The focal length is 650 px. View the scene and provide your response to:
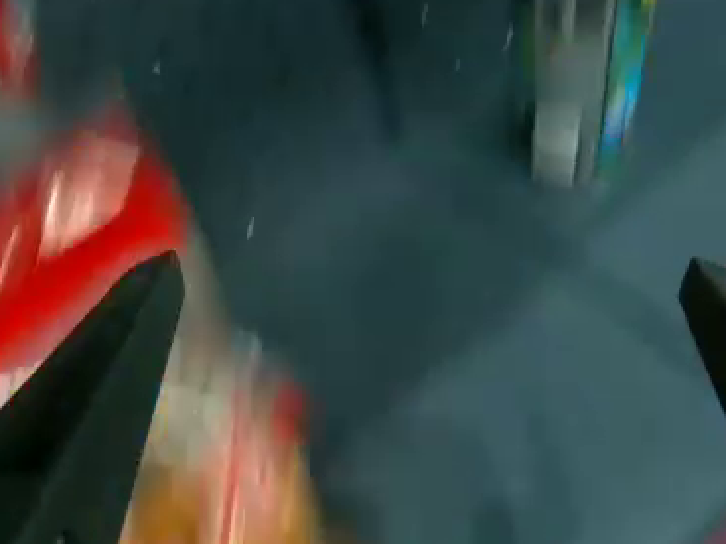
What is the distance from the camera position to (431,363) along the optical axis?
13.23 inches

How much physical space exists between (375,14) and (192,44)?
113 millimetres

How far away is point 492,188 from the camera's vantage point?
15.78 inches

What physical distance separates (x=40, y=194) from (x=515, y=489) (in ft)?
0.752

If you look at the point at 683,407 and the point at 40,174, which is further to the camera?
the point at 683,407

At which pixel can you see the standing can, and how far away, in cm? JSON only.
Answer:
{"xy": [586, 60], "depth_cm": 32.1}

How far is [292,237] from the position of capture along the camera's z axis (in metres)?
0.412

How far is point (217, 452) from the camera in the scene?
0.723ft

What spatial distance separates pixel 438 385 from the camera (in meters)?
0.328

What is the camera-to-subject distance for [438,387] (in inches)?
12.88

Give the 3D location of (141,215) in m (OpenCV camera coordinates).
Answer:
(-0.081, -0.020, 0.244)

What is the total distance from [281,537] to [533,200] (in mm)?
250

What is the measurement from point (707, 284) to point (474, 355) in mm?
223

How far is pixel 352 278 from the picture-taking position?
38.1cm

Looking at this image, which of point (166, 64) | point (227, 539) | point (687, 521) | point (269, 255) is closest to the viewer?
point (227, 539)

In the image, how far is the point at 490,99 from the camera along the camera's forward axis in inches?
17.64

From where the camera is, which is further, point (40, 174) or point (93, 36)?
point (93, 36)

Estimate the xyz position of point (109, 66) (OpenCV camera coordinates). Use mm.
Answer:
(-118, -96, 313)
